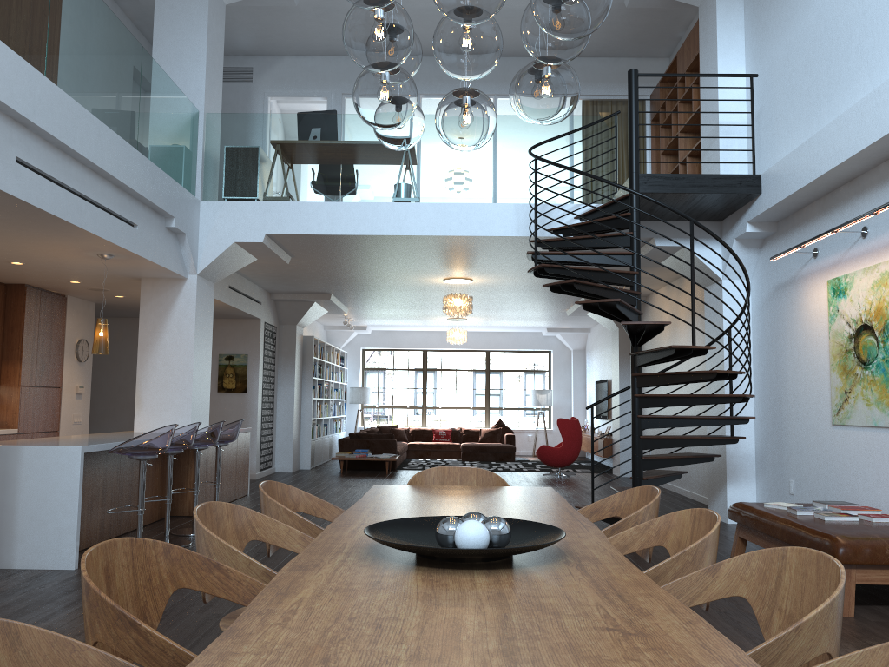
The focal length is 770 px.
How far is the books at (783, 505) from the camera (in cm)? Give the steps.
Edges: (763, 504), (804, 506)
Physical span: about 30.5 cm
Apparent span = sqrt((804 - 763)^2 + (506 - 504)^2) = 41 px
Depth = focal length * physical span / apparent span = 770 * 30.5 / 41 = 572.8 cm
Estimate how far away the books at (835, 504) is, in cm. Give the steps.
Edges: (813, 504), (858, 504)
Physical span: about 33.7 cm
Apparent span = 858 - 813 = 45 px
Depth = focal length * physical span / apparent span = 770 * 33.7 / 45 = 576.6 cm
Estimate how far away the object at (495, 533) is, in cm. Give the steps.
Edges: (496, 516), (496, 547)
Physical span: about 9.2 cm
Apparent span = 547 - 516 = 31 px
Depth = focal length * physical span / apparent span = 770 * 9.2 / 31 = 228.5 cm
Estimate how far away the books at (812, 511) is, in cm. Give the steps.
Edges: (787, 511), (833, 511)
Physical span: about 32.6 cm
Apparent span = 833 - 787 = 46 px
Depth = focal length * physical span / apparent span = 770 * 32.6 / 46 = 545.7 cm
